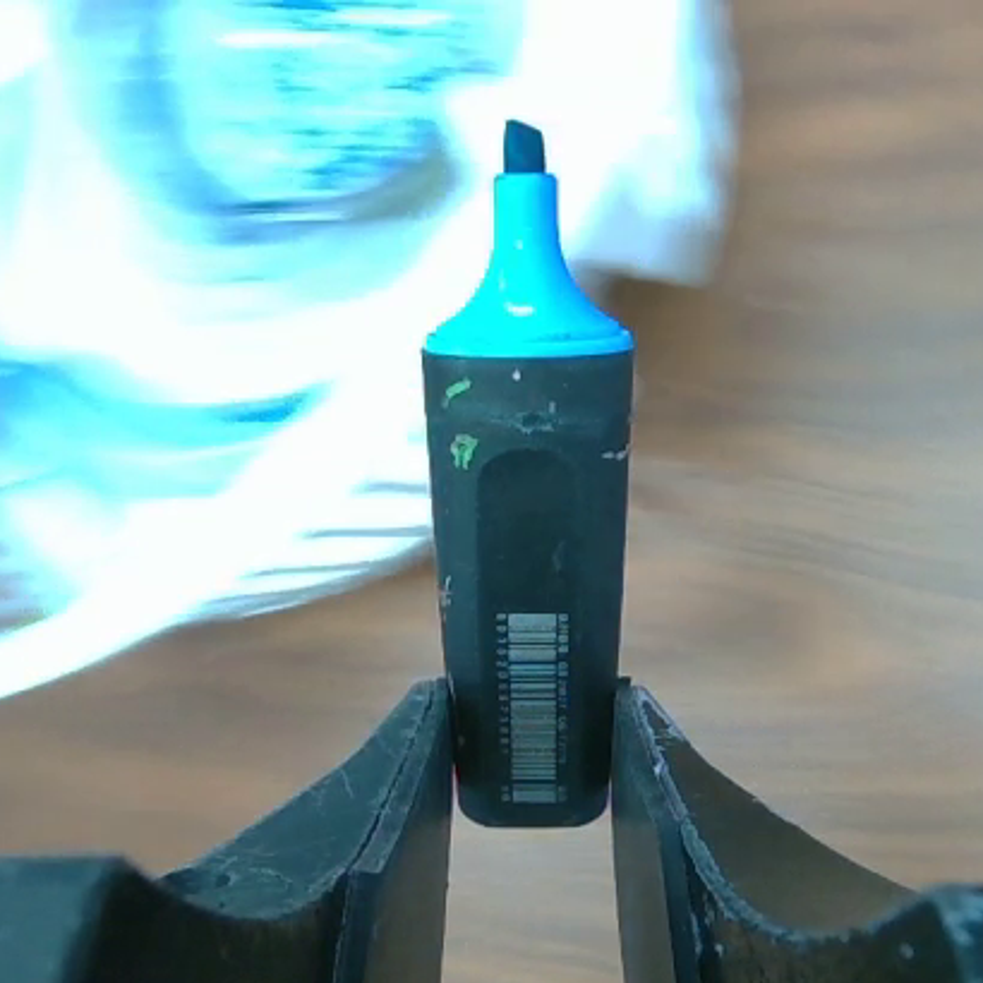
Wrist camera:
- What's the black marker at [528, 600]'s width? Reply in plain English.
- The true width of the black marker at [528, 600] is 2.6cm.
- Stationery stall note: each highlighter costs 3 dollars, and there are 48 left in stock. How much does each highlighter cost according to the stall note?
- Each highlighter costs 3 dollars.
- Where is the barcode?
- On the lower part of the highlighter's body
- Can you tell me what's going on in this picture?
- A gripper with two dark jaws is holding an uncapped highlighter with a dark body and a bright blue neck. Behind it is a brown wood-grain surface, with a blurry, overexposed white and blue object at the upper left.
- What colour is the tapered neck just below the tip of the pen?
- The tapered neck is bright blue.
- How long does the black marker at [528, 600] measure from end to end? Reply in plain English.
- The actual length of the black marker at [528, 600] is close to 9.8cm.
